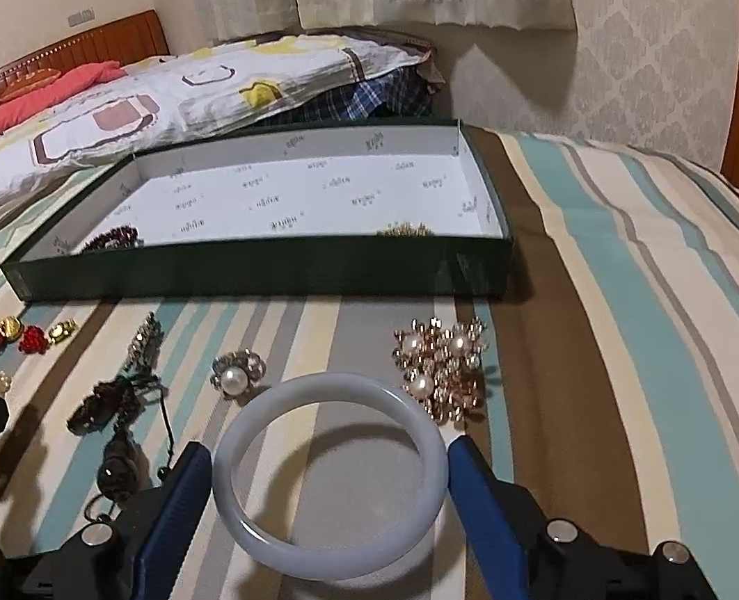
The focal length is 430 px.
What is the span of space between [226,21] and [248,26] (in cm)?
17.2

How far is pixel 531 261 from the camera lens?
0.752ft

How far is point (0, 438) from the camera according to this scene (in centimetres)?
14.5

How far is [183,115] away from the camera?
694 mm

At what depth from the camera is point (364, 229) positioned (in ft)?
0.876

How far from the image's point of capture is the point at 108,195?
1.126ft

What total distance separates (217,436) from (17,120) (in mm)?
2232

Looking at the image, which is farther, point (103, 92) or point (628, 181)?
point (103, 92)

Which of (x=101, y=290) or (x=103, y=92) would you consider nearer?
(x=101, y=290)

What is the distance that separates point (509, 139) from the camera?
38.2cm

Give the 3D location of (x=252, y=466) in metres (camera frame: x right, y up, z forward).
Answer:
(-0.041, -0.060, 0.141)

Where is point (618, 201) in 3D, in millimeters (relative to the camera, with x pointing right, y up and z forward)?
(204, 84, 299)

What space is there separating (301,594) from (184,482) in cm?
5.3

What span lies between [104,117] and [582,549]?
92.3 cm

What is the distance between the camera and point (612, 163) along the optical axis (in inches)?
13.78

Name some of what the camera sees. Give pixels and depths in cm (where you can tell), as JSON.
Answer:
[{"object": "white bangle", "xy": [328, 477]}, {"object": "bed", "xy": [652, 352], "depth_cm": 17.1}]

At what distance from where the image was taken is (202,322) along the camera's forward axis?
206 mm

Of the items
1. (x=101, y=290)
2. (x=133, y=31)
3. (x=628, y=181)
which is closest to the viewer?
(x=101, y=290)
